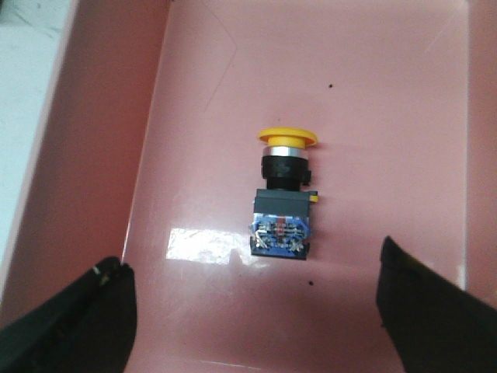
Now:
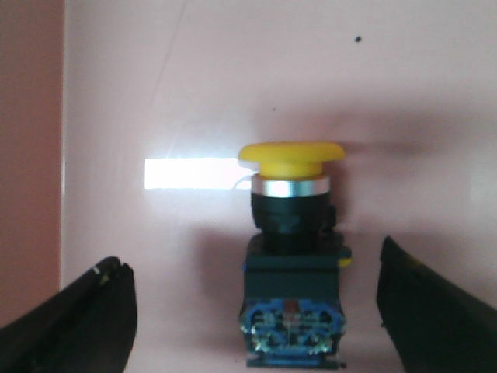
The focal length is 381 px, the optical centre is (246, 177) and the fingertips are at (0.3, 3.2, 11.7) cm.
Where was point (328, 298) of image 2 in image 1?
[302, 216]
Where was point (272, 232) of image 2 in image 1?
[272, 177]
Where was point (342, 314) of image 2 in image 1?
[310, 227]
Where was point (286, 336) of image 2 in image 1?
[276, 237]
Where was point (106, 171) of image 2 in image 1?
[172, 150]
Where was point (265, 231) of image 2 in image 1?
[268, 179]
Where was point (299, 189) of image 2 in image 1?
[291, 152]
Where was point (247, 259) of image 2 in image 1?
[256, 193]
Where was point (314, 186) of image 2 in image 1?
[300, 153]
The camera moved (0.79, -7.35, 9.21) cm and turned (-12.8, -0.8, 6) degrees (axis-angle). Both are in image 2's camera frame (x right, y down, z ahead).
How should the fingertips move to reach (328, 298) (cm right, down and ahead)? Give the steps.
In image 1: (302, 216)
Lens distortion: small
With the camera's turn undone = (302, 216) rotated by (12.8, 0.8, -6) degrees = (307, 124)
Parallax in y = 124 - 298 = -174 px
Pixels from centre = 124 - 177 = -53 px
Depth = (focal length × move down - pixels from centre × move ahead) / parallax = (381 × (-7.35) - (-53) × 9.21) / (-174) = (-2800.35 - (-488.13)) / (-174) = -2312.22 / (-174) = 13.3 cm
Right of the camera = (x - centre x) × depth / focal length = (328 - 246) × 13.3 / 381 = 2.9 cm
Down from the camera = (y - centre y) × depth / focal length = (298 - 177) × 13.3 / 381 = 4.2 cm
Offset = (right, down, depth) - fingertips = (2.9, 4.2, 13.3) - (0.3, 3.2, 11.7) = (2.6, 1.0, 1.6) cm
Would closing now pinch that exact spot? maybe
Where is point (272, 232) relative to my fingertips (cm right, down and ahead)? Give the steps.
In image 1: (272, 177)
Lens distortion: small
With the camera's turn undone = (272, 177) rotated by (12.8, 0.8, -6) degrees = (273, 87)
Parallax in y = 87 - 232 = -145 px
Pixels from centre = 87 - 177 = -90 px
Depth = (focal length × move down - pixels from centre × move ahead) / parallax = (381 × (-7.35) - (-90) × 9.21) / (-145) = (-2800.35 - (-828.9)) / (-145) = -1971.45 / (-145) = 13.6 cm
Right of the camera = (x - centre x) × depth / focal length = (272 - 246) × 13.6 / 381 = 0.9 cm
Down from the camera = (y - centre y) × depth / focal length = (232 - 177) × 13.6 / 381 = 2.0 cm
Offset = (right, down, depth) - fingertips = (0.9, 2.0, 13.6) - (0.3, 3.2, 11.7) = (0.6, -1.2, 1.9) cm
Would closing now pinch that exact spot? no
